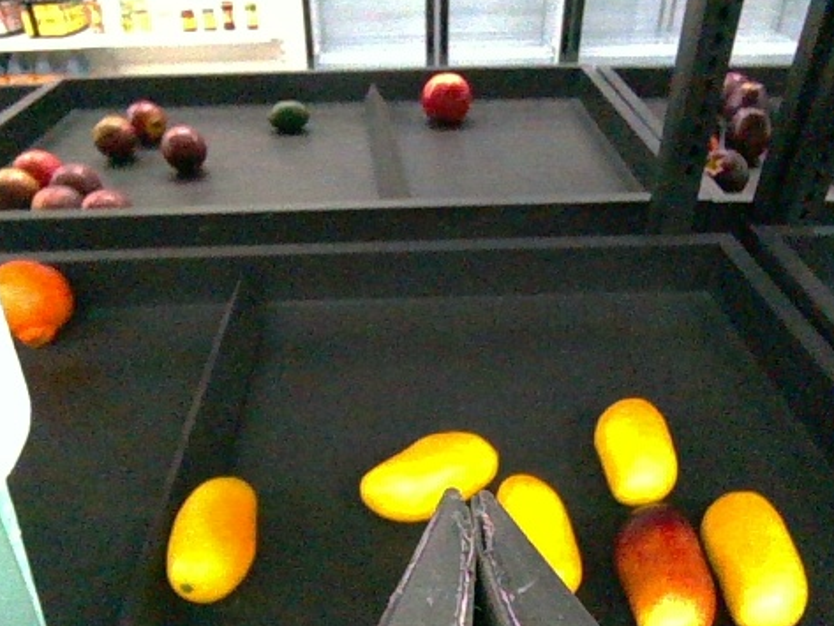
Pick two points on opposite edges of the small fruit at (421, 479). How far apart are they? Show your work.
True size ≈ 12.2 cm
Opposite edges: (370, 507), (490, 444)
Apparent size = √((490 - 370)² + (507 - 444)²) = 136 px
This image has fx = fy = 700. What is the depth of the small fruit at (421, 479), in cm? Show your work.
Depth = focal length · true size / apparent size = 700 · 12.2 / 136 = 62.8 cm
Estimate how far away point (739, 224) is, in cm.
93.2
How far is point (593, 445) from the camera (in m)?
0.680
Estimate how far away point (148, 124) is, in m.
1.366
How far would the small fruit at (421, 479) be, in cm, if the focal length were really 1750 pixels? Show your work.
Depth = focal length · true size / apparent size = 1750 · 12.2 / 136 = 157.0 cm
